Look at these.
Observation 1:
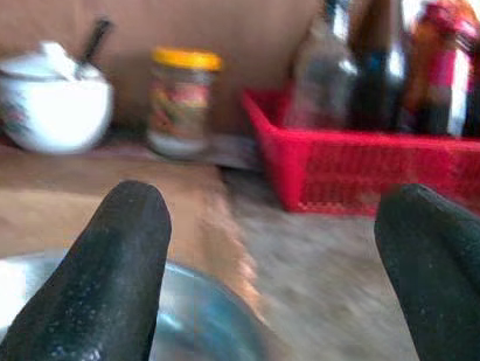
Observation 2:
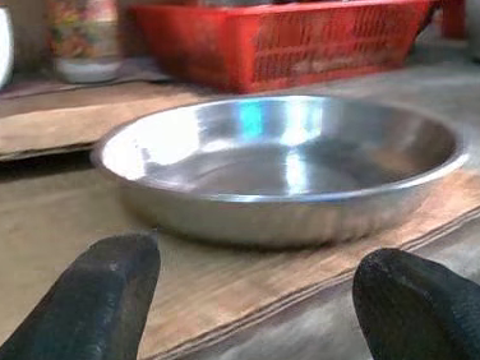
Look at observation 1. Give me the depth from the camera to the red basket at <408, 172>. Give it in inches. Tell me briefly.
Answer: Roughly 16.5 inches from the viewpoint.
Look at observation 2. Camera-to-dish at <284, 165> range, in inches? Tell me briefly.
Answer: Depth: 11.1 inches.
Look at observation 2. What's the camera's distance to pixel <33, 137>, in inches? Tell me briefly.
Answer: Maybe 13.3 inches.
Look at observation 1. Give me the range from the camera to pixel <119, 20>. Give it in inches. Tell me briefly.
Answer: Depth: 21.7 inches.
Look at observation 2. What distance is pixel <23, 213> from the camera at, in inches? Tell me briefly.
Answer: I'd say 9.3 inches.
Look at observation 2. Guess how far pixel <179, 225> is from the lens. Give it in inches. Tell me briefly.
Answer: That's 8.0 inches.
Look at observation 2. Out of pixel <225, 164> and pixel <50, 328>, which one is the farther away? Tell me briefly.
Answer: The more distant is pixel <225, 164>.
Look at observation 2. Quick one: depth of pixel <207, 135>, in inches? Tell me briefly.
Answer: About 11.7 inches from the camera.
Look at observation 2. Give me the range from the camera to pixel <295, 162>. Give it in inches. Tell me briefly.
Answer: Its depth is about 11.2 inches.
